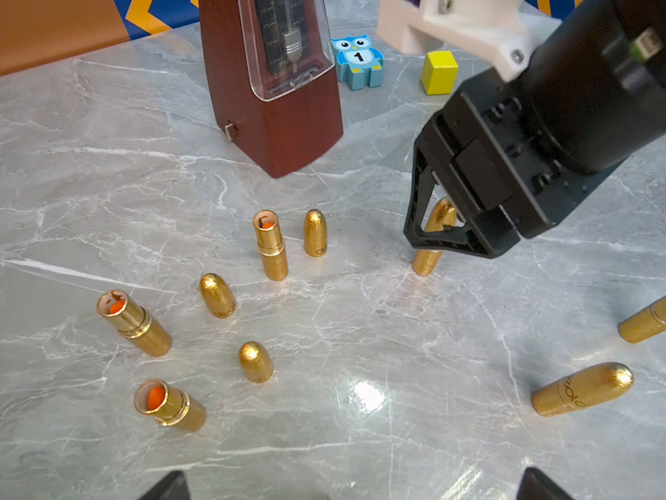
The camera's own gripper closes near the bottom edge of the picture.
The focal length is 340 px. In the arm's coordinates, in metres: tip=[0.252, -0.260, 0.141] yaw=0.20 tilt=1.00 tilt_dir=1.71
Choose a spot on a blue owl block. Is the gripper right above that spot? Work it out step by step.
Blue owl block: at (358, 57)
Going straight down, the gripper lands at: (337, 495)
Offset right in the image ≈ 0.014 m
Offset up in the image ≈ 0.406 m
Image right, in the arm's axes = (cos(yaw), sin(yaw)) = (cos(0.20), sin(0.20)) = (0.980, 0.199)
Image up, in the arm's axes = (-sin(yaw), cos(yaw)) = (-0.199, 0.980)
Move = offset right * image right + offset up * image up = 0.014 * (0.980, 0.199) + 0.406 * (-0.199, 0.980) = (-0.067, 0.401) m
Target = tip + move = (0.252, -0.260) + (-0.067, 0.401) = (0.185, 0.141) m
Distance to move = sqrt((-0.067)^2 + 0.401^2) = 0.407 m
Lined up (within 0.02 m)? 0.407 >= 0.02, so no
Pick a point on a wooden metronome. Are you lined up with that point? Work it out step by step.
Wooden metronome: at (268, 53)
Going straight down, the gripper lands at: (337, 495)
Offset right in the image ≈ -0.061 m
Offset up in the image ≈ 0.267 m
Image right, in the arm's axes = (cos(yaw), sin(yaw)) = (cos(0.20), sin(0.20)) = (0.980, 0.199)
Image up, in the arm's axes = (-sin(yaw), cos(yaw)) = (-0.199, 0.980)
Move = offset right * image right + offset up * image up = -0.061 * (0.980, 0.199) + 0.267 * (-0.199, 0.980) = (-0.113, 0.250) m
Target = tip + move = (0.252, -0.260) + (-0.113, 0.250) = (0.139, -0.010) m
Distance to move = sqrt((-0.113)^2 + 0.250^2) = 0.274 m
Lined up (within 0.02 m)? 0.274 >= 0.02, so no
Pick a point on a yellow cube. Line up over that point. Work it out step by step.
Yellow cube: at (438, 74)
Going straight down, the gripper lands at: (337, 495)
Offset right in the image ≈ 0.102 m
Offset up in the image ≈ 0.378 m
Image right, in the arm's axes = (cos(yaw), sin(yaw)) = (cos(0.20), sin(0.20)) = (0.980, 0.199)
Image up, in the arm's axes = (-sin(yaw), cos(yaw)) = (-0.199, 0.980)
Move = offset right * image right + offset up * image up = 0.102 * (0.980, 0.199) + 0.378 * (-0.199, 0.980) = (0.025, 0.391) m
Target = tip + move = (0.252, -0.260) + (0.025, 0.391) = (0.277, 0.131) m
Distance to move = sqrt(0.025^2 + 0.391^2) = 0.392 m
Lined up before the move (within 0.02 m)? 0.392 >= 0.02, so no
